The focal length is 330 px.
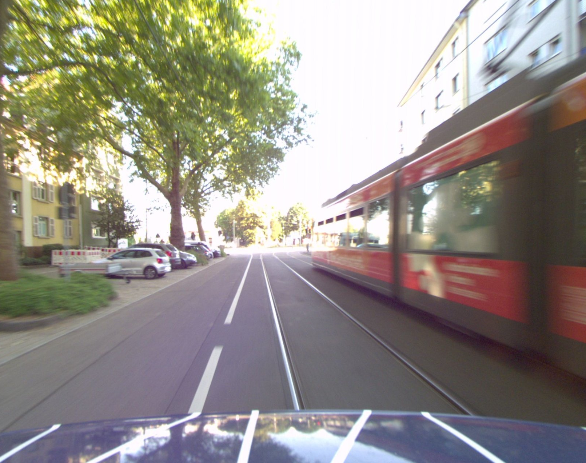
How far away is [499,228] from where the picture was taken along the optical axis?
13.7ft

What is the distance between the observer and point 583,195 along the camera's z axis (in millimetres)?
3220

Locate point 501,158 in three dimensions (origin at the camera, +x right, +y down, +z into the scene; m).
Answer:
(2.33, -0.82, 4.12)

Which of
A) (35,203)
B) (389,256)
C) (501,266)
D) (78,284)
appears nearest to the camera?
(501,266)

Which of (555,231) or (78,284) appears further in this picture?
(78,284)

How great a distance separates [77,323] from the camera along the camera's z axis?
6.80 metres

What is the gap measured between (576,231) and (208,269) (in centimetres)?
1981

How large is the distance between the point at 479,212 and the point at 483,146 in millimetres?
819

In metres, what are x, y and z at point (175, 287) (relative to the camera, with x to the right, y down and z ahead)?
(-4.88, 2.32, 13.00)

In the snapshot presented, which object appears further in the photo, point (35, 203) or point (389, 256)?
point (35, 203)

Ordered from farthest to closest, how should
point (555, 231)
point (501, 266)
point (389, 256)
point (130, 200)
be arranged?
point (130, 200) > point (389, 256) > point (501, 266) > point (555, 231)

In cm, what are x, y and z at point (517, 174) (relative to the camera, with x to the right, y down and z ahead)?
(233, -58, 383)

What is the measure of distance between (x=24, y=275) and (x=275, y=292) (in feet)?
22.3

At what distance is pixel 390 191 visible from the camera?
7.34 meters

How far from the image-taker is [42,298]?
6.49m

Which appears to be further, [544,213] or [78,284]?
[78,284]

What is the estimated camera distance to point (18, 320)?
5.88 meters

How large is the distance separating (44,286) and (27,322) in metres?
2.01

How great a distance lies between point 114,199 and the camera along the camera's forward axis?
32.0m

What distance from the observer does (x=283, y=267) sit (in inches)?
770

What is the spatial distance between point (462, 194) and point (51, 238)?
3082 centimetres

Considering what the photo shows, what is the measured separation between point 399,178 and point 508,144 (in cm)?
298

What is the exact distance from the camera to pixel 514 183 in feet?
12.6
